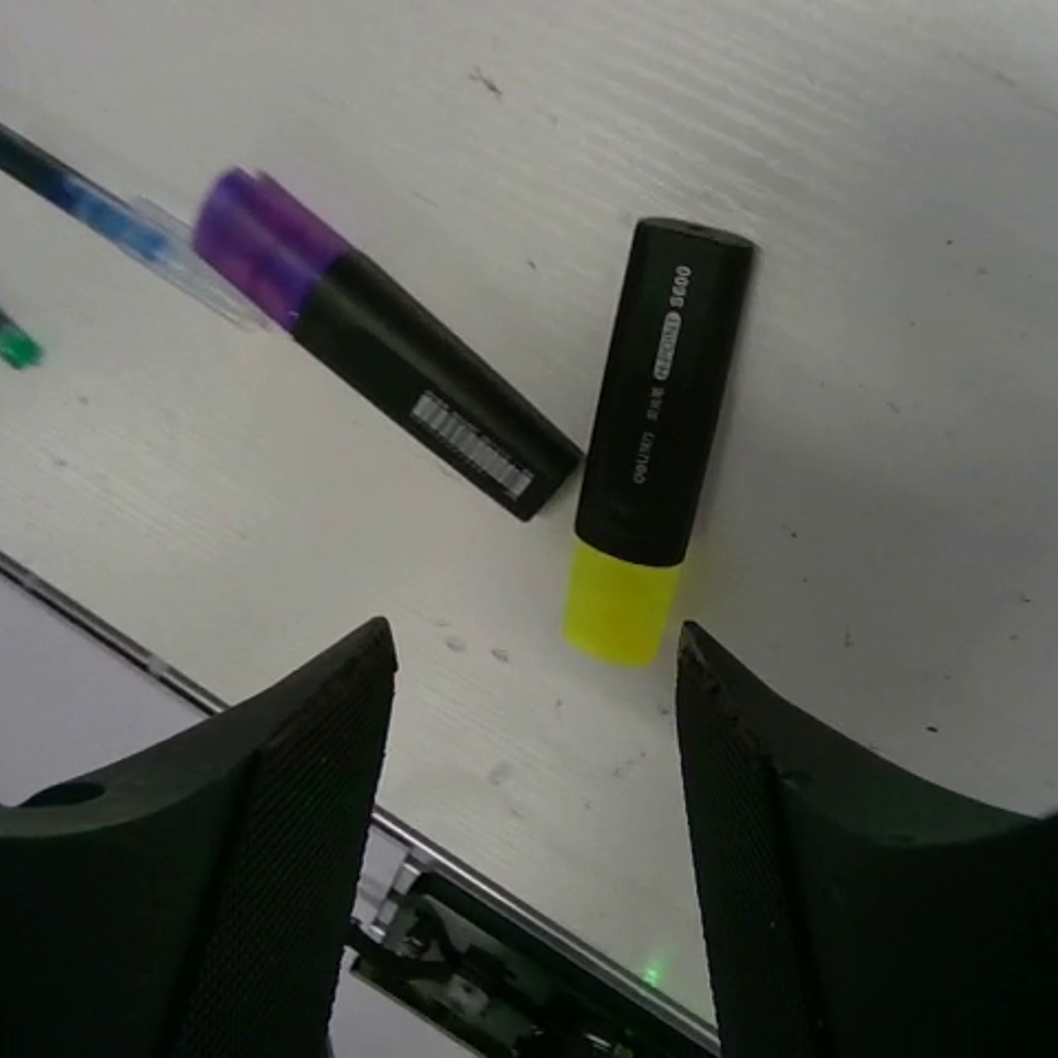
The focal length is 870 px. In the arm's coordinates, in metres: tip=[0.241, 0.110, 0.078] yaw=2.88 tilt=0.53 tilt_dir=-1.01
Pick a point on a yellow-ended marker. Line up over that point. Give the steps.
Yellow-ended marker: pixel (655, 430)
Spot straight below the gripper: (637, 502)
Offset right in the image ≈ 0.003 m
Offset up in the image ≈ 0.017 m
Image right, in the arm's axes = (cos(yaw), sin(yaw)) = (cos(2.88), sin(2.88)) = (-0.966, 0.259)
Image up, in the arm's axes = (-sin(yaw), cos(yaw)) = (-0.259, -0.966)
Move = offset right × image right + offset up × image up = 0.003 × (-0.966, 0.259) + 0.017 × (-0.259, -0.966) = (-0.007, -0.016) m
Target = tip + move = (0.241, 0.110) + (-0.007, -0.016) = (0.234, 0.094) m
Distance to move = √((-0.007)² + (-0.016)²) = 0.017 m
Already lined up (within 0.02 m)? 0.017 < 0.02, so yes
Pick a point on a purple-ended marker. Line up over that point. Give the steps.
Purple-ended marker: pixel (382, 364)
Spot straight below the gripper: (637, 502)
Offset right in the image ≈ -0.064 m
Offset up in the image ≈ 0.023 m
Image right, in the arm's axes = (cos(yaw), sin(yaw)) = (cos(2.88), sin(2.88)) = (-0.966, 0.259)
Image up, in the arm's axes = (-sin(yaw), cos(yaw)) = (-0.259, -0.966)
Move = offset right × image right + offset up × image up = -0.064 × (-0.966, 0.259) + 0.023 × (-0.259, -0.966) = (0.056, -0.039) m
Target = tip + move = (0.241, 0.110) + (0.056, -0.039) = (0.297, 0.071) m
Distance to move = √(0.056² + (-0.039)²) = 0.068 m
Already lined up (within 0.02 m)? 0.068 ≥ 0.02, so no
